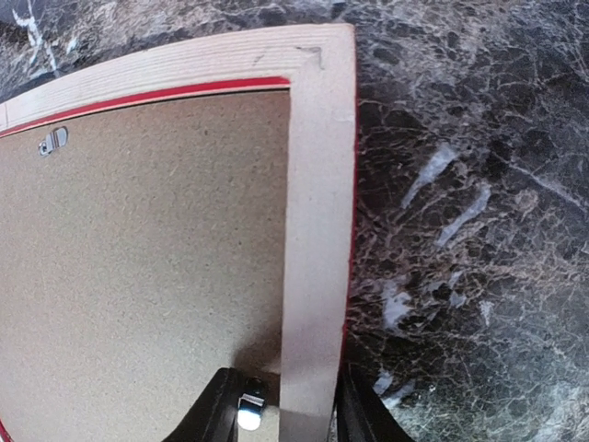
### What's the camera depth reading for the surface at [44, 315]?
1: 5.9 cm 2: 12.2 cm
2

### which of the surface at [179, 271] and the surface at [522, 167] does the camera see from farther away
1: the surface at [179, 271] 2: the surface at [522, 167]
1

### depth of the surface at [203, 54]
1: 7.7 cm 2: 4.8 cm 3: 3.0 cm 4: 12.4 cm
1

